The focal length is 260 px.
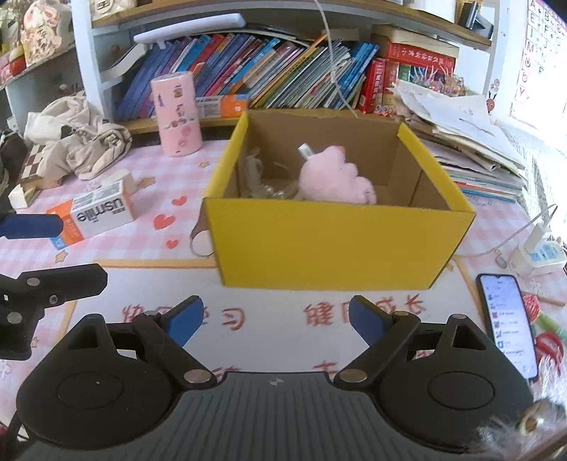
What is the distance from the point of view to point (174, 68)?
0.491 metres

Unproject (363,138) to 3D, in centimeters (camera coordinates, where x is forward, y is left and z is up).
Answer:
(36.0, -13.3, 14.6)

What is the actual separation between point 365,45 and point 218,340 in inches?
25.58

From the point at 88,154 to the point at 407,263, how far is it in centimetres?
60.3

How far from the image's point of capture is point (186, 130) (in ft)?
1.516

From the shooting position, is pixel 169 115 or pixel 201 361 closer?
pixel 201 361

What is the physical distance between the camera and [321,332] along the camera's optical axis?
24.3 cm

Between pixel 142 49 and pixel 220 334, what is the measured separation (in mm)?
582

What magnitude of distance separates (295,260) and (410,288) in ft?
0.477

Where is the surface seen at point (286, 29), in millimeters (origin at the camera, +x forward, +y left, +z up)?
(459, -27, 463)

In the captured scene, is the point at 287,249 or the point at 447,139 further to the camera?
the point at 447,139

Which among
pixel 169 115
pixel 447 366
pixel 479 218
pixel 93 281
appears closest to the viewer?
pixel 447 366

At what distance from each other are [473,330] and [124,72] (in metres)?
0.691

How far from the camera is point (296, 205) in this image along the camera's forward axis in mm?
196

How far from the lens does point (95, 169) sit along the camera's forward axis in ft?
1.504

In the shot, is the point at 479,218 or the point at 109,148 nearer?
the point at 479,218

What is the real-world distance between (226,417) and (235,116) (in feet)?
1.904

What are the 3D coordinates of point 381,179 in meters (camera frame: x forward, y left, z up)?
(0.408, -0.177, 0.095)

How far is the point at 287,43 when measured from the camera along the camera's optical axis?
1.560 feet

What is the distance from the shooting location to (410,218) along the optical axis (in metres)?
0.198

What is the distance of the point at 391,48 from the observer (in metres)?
0.466

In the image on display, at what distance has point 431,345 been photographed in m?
0.077

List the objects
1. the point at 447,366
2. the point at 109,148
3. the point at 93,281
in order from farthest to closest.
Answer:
1. the point at 109,148
2. the point at 93,281
3. the point at 447,366
